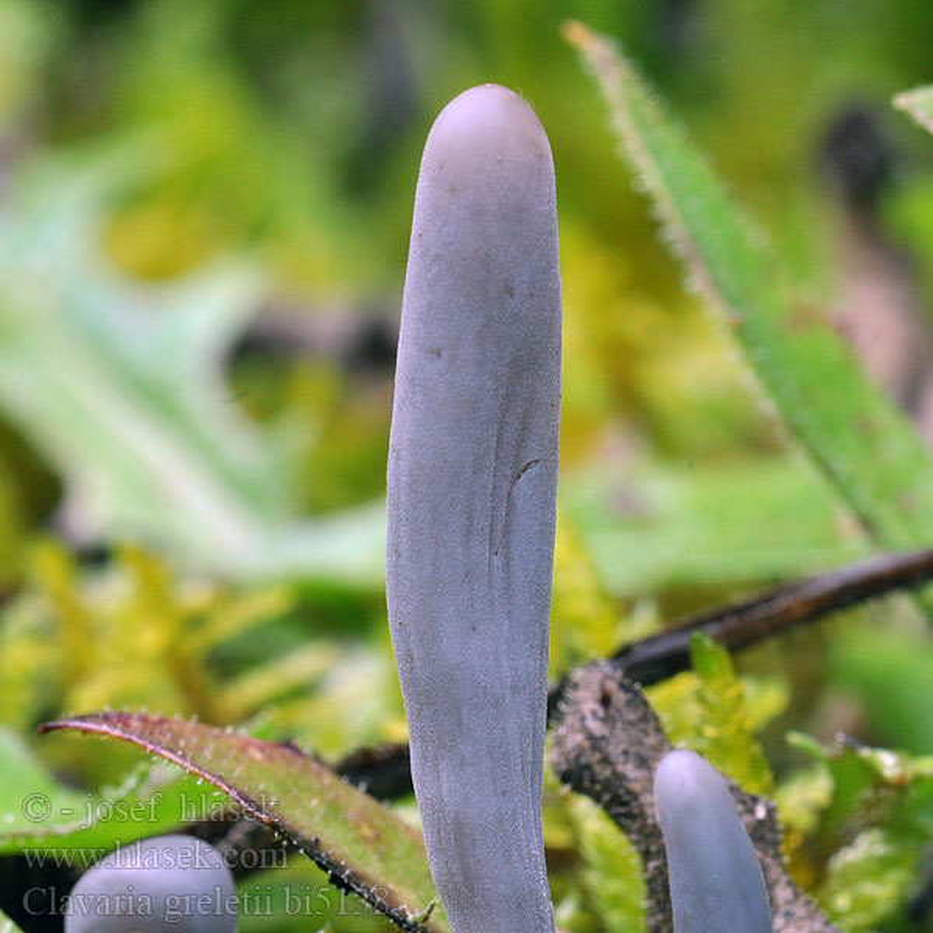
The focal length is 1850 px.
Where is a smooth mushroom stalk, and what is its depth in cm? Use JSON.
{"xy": [156, 890], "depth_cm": 6.1}
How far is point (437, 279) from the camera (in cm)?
5.8
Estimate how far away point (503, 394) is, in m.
0.059
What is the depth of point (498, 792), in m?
0.062
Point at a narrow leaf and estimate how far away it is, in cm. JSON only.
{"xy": [296, 809], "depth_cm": 6.9}
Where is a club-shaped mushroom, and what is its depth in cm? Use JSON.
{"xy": [481, 507], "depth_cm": 6.1}
